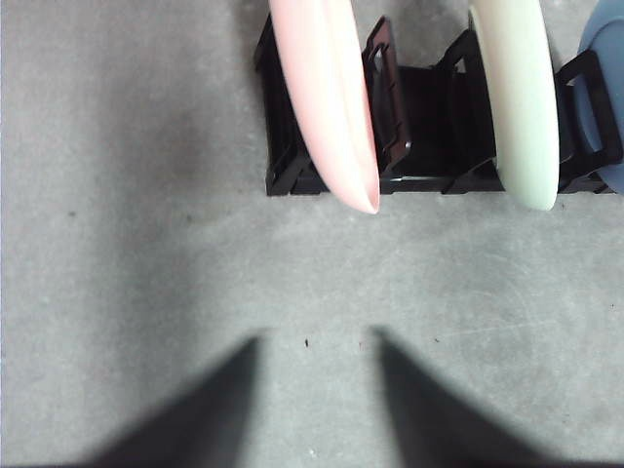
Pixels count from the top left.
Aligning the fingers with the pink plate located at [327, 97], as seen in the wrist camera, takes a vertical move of 57 mm up.
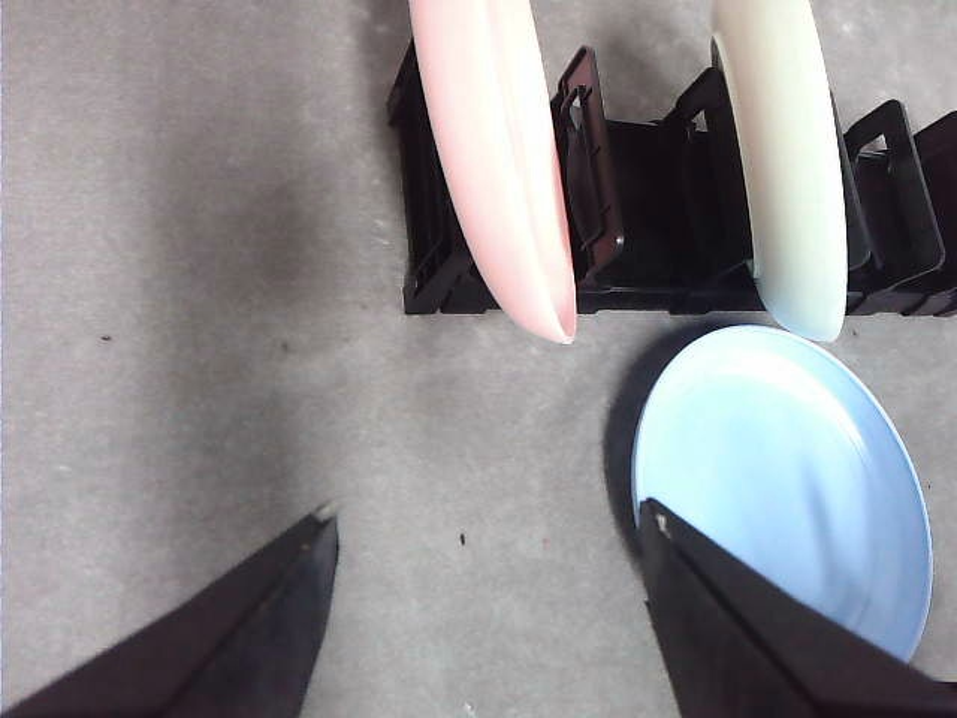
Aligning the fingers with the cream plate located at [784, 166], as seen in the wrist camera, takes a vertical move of 48 mm up.
